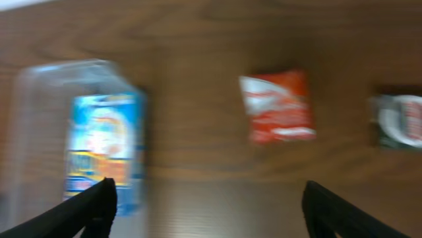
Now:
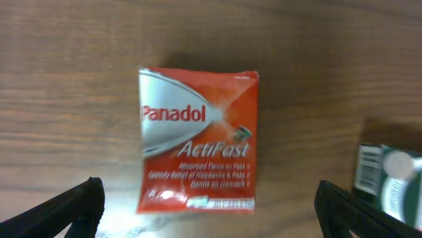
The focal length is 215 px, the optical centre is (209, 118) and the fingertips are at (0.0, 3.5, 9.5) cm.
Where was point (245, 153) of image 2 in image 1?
[303, 107]
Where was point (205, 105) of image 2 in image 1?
[277, 88]
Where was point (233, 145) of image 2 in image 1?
[296, 104]
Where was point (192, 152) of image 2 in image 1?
[276, 109]
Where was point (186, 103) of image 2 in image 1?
[268, 88]
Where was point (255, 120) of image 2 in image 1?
[306, 91]
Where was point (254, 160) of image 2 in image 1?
[308, 109]
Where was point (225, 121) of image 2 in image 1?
[289, 94]
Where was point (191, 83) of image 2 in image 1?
[268, 79]
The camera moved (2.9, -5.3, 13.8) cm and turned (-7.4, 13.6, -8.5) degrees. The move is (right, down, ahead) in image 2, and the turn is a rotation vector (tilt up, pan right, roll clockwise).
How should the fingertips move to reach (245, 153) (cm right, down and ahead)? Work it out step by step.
Match in image 1: (303, 107)
Lens distortion: small
Without the rotation = (303, 107) rotated by (7.4, -13.6, 8.5) degrees = (250, 90)
Shift in y = 90 − 153 = -63 px
Pixels from centre = 90 − 118 = -28 px
Depth = (focal length × move down − pixels from centre × move ahead) ÷ shift = (215 × (-5.3) − (-28) × 13.8) ÷ (-63) = (-1139.5 − (-386.4)) ÷ (-63) = -753.1 ÷ (-63) = 12.0 cm
Right of the camera = (x − centre x) × depth ÷ focal length = (245 − 209) × 12.0 ÷ 215 = 2.0 cm
Down from the camera = (y − centre y) × depth ÷ focal length = (153 − 118) × 12.0 ÷ 215 = 2.0 cm
From the fingertips = (right, down, depth) − fingertips = (2.0, 2.0, 12.0) − (0.0, 3.5, 9.5) = (2.0, -1.5, 2.5) cm
Is that point where the fingertips would close? no
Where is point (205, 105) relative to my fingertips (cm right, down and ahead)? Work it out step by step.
Match in image 1: (277, 88)
Lens distortion: small
Without the rotation = (277, 88) rotated by (7.4, -13.6, 8.5) degrees = (230, 68)
Shift in y = 68 − 105 = -37 px
Pixels from centre = 68 − 118 = -50 px
Depth = (focal length × move down − pixels from centre × move ahead) ÷ shift = (215 × (-5.3) − (-50) × 13.8) ÷ (-37) = (-1139.5 − (-690)) ÷ (-37) = -449.5 ÷ (-37) = 12.1 cm
Right of the camera = (x − centre x) × depth ÷ focal length = (205 − 209) × 12.1 ÷ 215 = -0.2 cm
Down from the camera = (y − centre y) × depth ÷ focal length = (105 − 118) × 12.1 ÷ 215 = -0.7 cm
From the fingertips = (right, down, depth) − fingertips = (-0.2, -0.7, 12.1) − (0.0, 3.5, 9.5) = (-0.2, -4.2, 2.6) cm
Is that point where the fingertips would close? no
